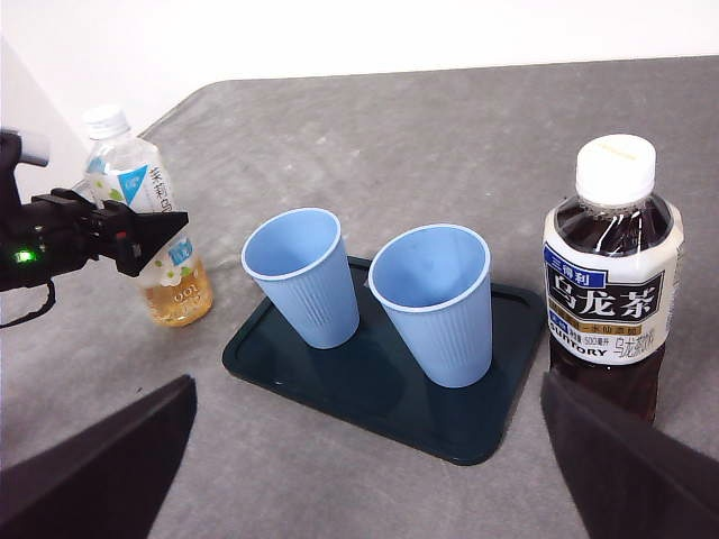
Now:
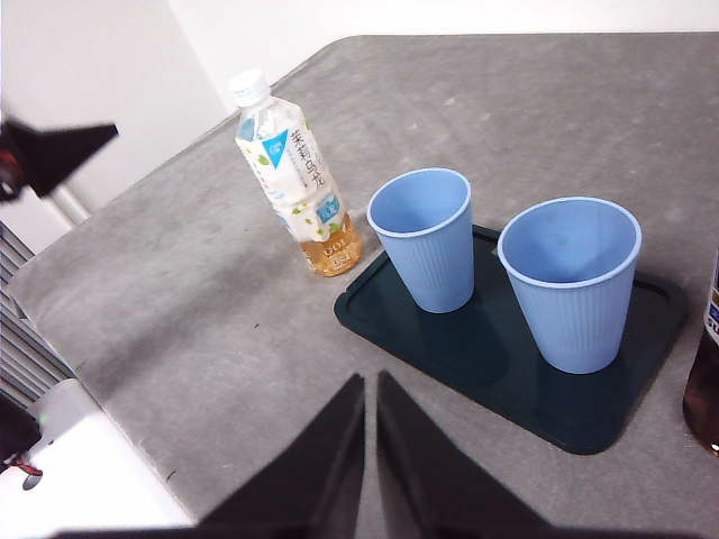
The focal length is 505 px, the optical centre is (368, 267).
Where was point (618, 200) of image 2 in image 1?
[477, 221]
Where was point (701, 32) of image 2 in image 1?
[534, 63]
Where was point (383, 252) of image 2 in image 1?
[265, 296]
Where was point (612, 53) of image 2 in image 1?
[461, 87]
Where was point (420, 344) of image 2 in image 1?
[313, 382]
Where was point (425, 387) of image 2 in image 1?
[321, 426]
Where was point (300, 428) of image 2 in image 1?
[195, 492]
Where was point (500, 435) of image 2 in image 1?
[396, 460]
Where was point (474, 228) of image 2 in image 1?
[352, 261]
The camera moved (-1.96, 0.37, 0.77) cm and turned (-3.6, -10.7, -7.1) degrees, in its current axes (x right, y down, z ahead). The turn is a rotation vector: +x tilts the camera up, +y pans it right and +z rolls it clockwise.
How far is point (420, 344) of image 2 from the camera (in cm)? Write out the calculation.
Match in image 1: (313, 382)
Lens distortion: small
Without the rotation = (313, 382) rotated by (3.6, 10.7, 7.1) degrees = (396, 347)
Disparity in x = 396 - 420 = -24 px
Pixels from centre = 396 - 368 = 28 px
Depth = (focal length * move right - pixels from centre * move ahead) / disparity = (505 * (-1.96) - 28 * 0.77) / (-24) = (-989.8 - 21.56) / (-24) = -1011.36 / (-24) = 42.1 cm
